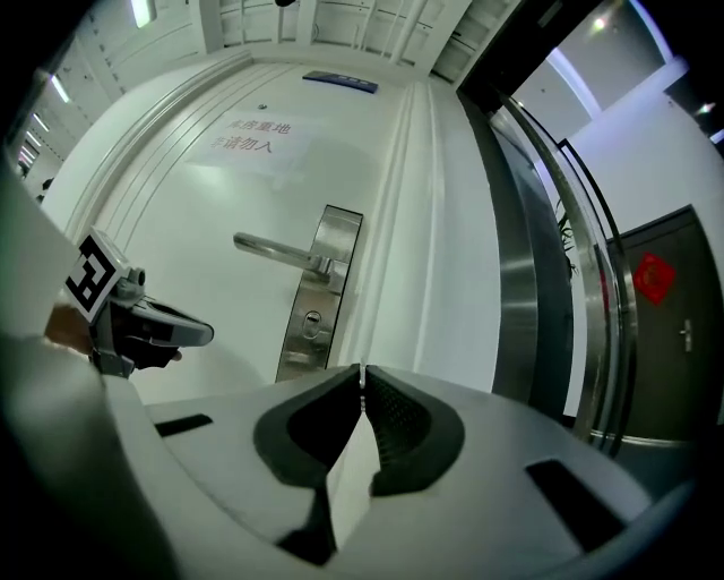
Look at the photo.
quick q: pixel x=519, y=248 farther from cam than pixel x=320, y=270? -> yep
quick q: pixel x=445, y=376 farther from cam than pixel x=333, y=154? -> nope
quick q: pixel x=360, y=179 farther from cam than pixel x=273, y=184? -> yep
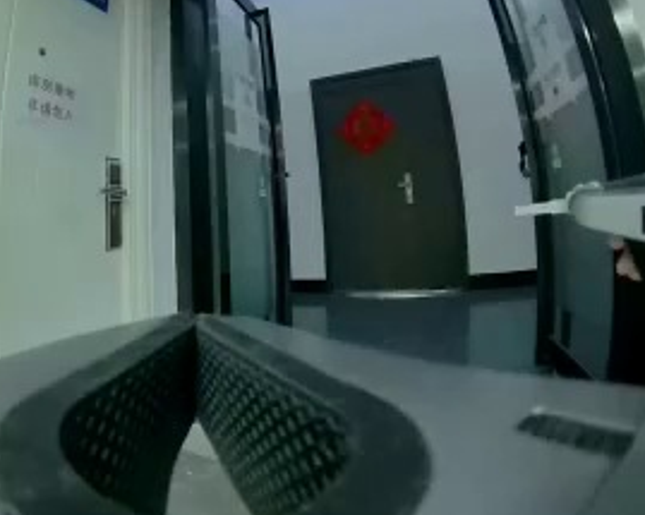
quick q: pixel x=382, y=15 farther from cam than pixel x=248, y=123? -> yep
